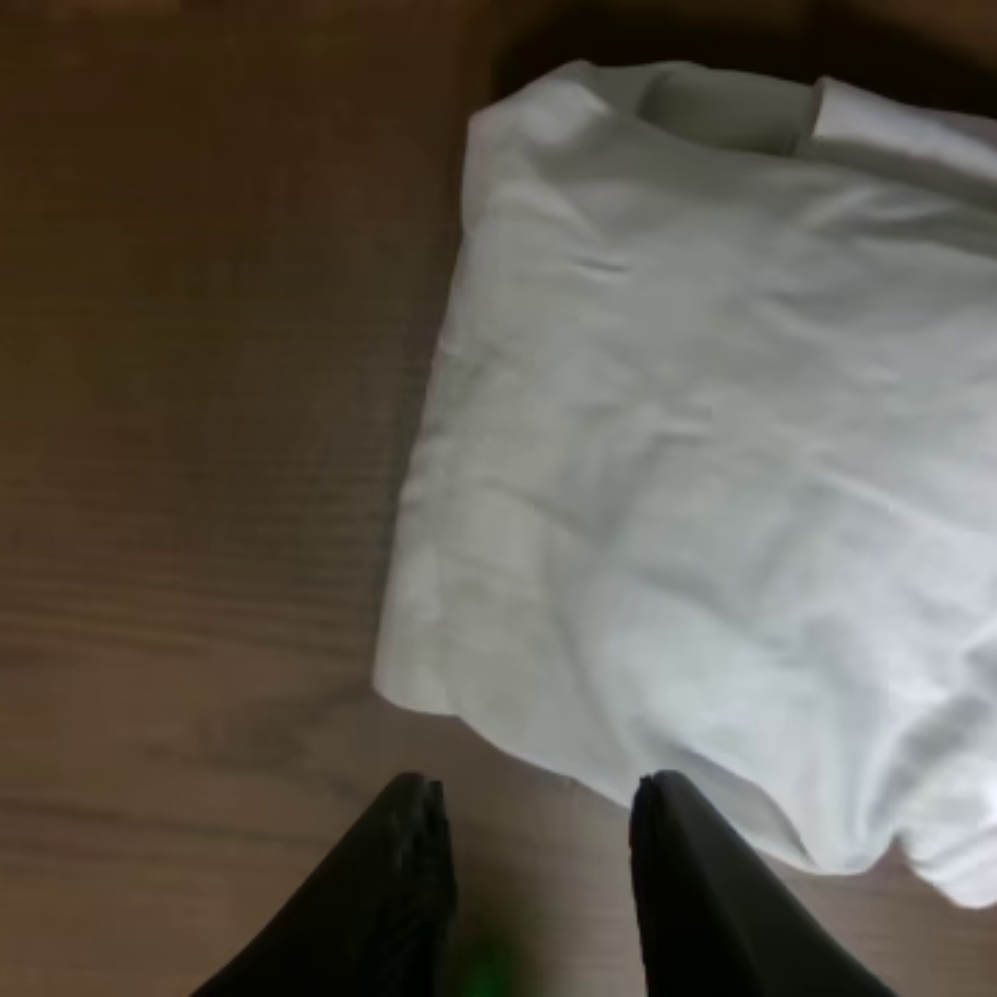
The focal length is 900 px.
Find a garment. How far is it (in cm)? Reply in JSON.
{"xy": [912, 458], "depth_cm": 18.1}
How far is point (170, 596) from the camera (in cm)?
27.6
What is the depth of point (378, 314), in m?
0.235
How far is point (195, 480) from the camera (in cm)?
25.9
